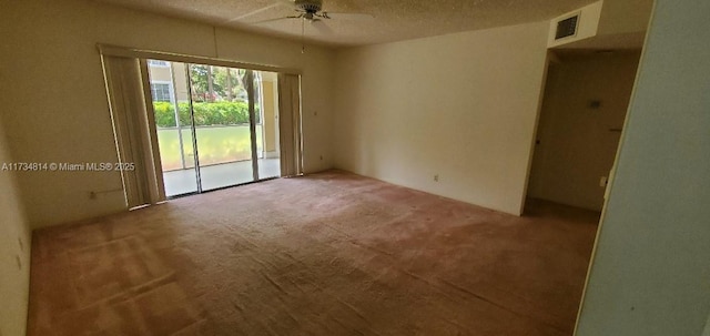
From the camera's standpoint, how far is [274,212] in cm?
386

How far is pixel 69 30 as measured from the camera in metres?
3.12

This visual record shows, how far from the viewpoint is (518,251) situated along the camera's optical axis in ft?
9.82

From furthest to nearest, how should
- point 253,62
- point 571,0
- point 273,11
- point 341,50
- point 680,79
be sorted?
point 341,50 > point 253,62 > point 273,11 > point 571,0 > point 680,79

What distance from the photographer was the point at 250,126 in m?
5.00

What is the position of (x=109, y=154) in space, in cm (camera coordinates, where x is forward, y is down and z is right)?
(359, -17, -306)

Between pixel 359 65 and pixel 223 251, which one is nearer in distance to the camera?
pixel 223 251

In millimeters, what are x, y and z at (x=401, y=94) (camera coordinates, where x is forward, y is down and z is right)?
(4957, -1259, 792)

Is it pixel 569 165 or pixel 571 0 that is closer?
pixel 571 0

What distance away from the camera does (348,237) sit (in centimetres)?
318

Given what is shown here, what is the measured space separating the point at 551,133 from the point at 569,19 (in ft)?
6.65

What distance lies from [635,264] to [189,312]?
95.6 inches

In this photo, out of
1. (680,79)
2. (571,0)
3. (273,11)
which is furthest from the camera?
(273,11)

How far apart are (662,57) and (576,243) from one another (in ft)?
10.2

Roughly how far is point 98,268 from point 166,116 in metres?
4.63

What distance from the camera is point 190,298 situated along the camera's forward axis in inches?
85.2

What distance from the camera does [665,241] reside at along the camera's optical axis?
2.60 ft

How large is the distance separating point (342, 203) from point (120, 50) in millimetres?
3321

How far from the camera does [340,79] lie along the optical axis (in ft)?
19.3

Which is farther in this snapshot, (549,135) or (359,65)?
(359,65)

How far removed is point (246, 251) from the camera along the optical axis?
9.37 ft

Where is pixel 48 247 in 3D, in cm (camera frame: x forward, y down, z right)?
(281, 78, -299)

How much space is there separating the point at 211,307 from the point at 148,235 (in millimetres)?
1617
